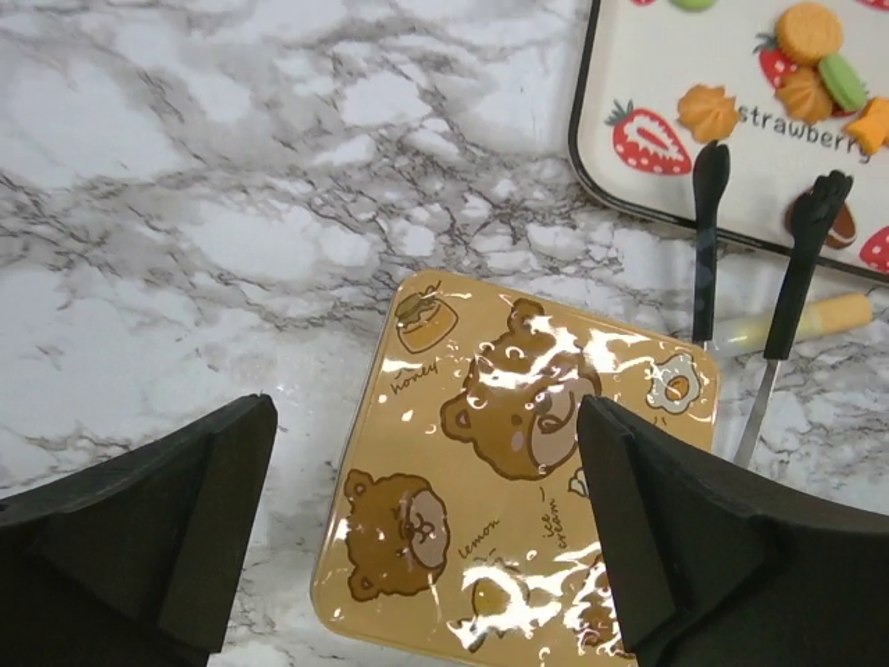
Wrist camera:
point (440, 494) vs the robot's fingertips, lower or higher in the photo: lower
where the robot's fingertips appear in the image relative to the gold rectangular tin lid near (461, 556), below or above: above
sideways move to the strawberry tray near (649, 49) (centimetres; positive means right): +15.0
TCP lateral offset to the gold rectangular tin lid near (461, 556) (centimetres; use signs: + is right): +1.3
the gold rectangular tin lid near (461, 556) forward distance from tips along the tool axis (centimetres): 0.6
